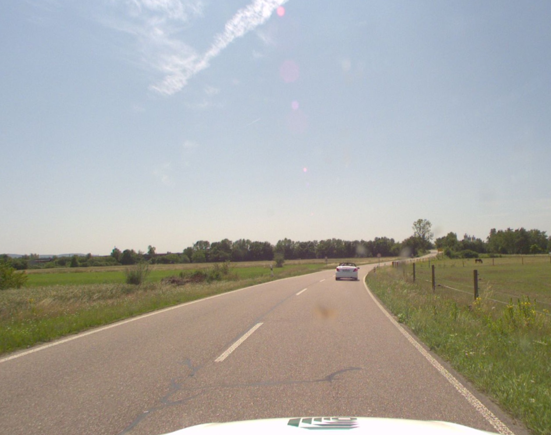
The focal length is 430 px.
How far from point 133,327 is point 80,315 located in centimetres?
205

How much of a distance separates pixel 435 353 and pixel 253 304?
8.62 m

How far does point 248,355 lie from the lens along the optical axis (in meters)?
6.66

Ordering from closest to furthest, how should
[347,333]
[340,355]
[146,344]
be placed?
[340,355]
[146,344]
[347,333]

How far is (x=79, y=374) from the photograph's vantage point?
5.79m

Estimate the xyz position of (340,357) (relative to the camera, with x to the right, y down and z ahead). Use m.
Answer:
(1.02, 2.13, 6.32)

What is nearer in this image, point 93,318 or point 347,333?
point 347,333

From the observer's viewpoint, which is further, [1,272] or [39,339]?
[1,272]

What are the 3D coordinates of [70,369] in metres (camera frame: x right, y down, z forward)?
(-2.85, 2.12, 6.13)

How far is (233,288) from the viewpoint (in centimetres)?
2190

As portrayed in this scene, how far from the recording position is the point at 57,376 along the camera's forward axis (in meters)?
5.73

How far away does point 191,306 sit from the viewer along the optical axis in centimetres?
1394

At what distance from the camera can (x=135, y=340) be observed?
8.12 metres

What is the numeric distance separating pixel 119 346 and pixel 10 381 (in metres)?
2.06

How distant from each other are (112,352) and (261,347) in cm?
240

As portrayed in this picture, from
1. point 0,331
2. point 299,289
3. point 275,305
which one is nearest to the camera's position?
point 0,331

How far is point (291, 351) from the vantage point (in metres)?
6.84

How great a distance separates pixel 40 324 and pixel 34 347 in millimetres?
1902

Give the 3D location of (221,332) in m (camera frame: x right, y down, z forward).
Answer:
(-1.11, 2.39, 8.91)

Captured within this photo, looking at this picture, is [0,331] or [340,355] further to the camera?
[0,331]

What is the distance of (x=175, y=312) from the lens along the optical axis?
12.2 meters

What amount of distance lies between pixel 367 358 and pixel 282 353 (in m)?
1.39

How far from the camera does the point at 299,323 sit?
997 cm
